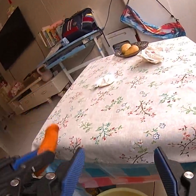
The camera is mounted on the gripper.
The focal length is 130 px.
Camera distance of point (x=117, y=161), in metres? 0.202
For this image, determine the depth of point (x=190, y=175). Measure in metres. 0.055
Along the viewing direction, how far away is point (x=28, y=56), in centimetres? 199.7
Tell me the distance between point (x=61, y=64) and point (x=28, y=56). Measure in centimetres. 83.2
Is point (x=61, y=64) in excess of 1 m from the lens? yes
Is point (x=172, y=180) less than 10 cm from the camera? yes
